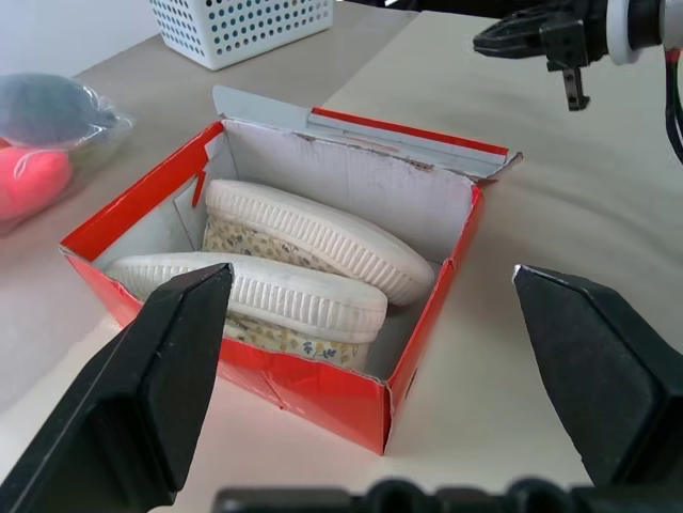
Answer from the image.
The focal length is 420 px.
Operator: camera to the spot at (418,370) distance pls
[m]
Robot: Close to 0.244 m.
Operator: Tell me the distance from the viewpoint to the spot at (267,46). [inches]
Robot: 21.8 in or so.
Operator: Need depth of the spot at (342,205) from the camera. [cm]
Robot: It's about 28.7 cm away.
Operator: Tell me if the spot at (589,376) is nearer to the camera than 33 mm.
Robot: No
